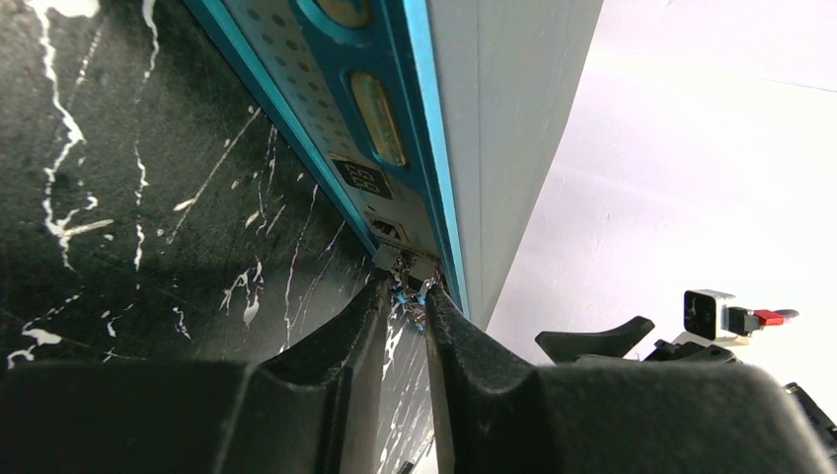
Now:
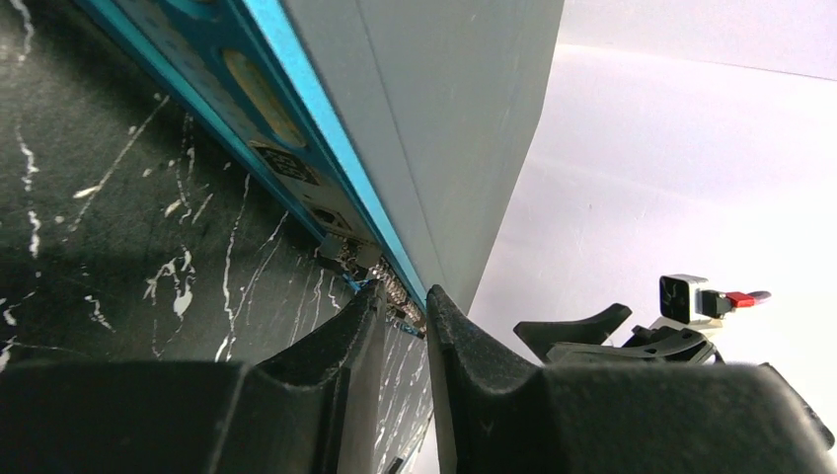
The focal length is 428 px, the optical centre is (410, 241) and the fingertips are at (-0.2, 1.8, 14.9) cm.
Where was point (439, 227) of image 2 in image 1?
[488, 240]
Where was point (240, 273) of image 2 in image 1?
[300, 282]
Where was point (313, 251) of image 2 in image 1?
[361, 260]
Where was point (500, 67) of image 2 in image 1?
[551, 82]
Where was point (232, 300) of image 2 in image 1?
[291, 310]
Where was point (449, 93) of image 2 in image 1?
[516, 109]
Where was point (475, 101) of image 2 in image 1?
[529, 115]
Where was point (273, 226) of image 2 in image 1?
[332, 236]
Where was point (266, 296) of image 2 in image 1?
[318, 305]
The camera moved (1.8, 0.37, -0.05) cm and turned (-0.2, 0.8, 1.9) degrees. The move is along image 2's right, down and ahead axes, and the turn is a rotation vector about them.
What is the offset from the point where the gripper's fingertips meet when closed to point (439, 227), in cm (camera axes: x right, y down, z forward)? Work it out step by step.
Match in image 1: (488, 240)
Lens distortion: small
Without the rotation = (488, 240) rotated by (0.2, -0.8, -1.9) degrees = (482, 236)
Shift in x = 482 - 439 = 43 px
Pixels from centre = 482 - 410 = 72 px
Depth = (focal length * move right - pixels from centre * move ahead) / shift = (428 * 1.8 - 72 * (-0.05)) / 43 = (770.4 - (-3.6)) / 43 = 774 / 43 = 18.0 cm
Right of the camera = (x - centre x) * depth / focal length = (439 - 410) * 18.0 / 428 = 1.2 cm
Down from the camera = (y - centre y) * depth / focal length = (227 - 241) * 18.0 / 428 = -0.6 cm
From the fingertips = (right, down, depth) - fingertips = (1.2, -0.6, 18.0) - (-0.2, 1.8, 14.9) = (1.4, -2.4, 3.1) cm
Between the fingers? no
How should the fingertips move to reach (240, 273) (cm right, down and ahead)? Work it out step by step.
Match in image 1: (300, 282)
Lens distortion: small
Without the rotation = (300, 282) rotated by (0.2, -0.8, -1.9) degrees = (295, 284)
Shift in x = 295 - 240 = 55 px
Pixels from centre = 295 - 410 = -115 px
Depth = (focal length * move right - pixels from centre * move ahead) / shift = (428 * 1.8 - (-115) * (-0.05)) / 55 = (770.4 - 5.75) / 55 = 764.65 / 55 = 13.9 cm
Right of the camera = (x - centre x) * depth / focal length = (240 - 410) * 13.9 / 428 = -5.5 cm
Down from the camera = (y - centre y) * depth / focal length = (273 - 241) * 13.9 / 428 = 1.0 cm
From the fingertips = (right, down, depth) - fingertips = (-5.5, 1.0, 13.9) - (-0.2, 1.8, 14.9) = (-5.3, -0.8, -1.0) cm
Between the fingers? no
